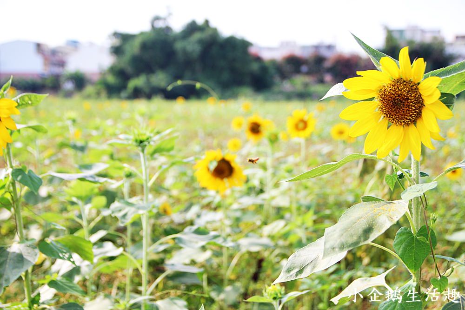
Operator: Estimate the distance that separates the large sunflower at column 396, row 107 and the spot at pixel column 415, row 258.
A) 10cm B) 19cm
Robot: B
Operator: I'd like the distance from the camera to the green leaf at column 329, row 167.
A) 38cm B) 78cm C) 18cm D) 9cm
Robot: B
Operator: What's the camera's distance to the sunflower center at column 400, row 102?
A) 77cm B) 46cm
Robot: A
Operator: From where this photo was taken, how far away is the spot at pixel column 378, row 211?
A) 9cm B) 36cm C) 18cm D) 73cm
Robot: D
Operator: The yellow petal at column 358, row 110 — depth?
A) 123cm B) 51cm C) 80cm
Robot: C
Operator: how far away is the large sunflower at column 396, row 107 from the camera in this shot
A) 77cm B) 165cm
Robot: A
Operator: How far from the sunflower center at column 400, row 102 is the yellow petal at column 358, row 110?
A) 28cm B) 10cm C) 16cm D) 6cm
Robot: D
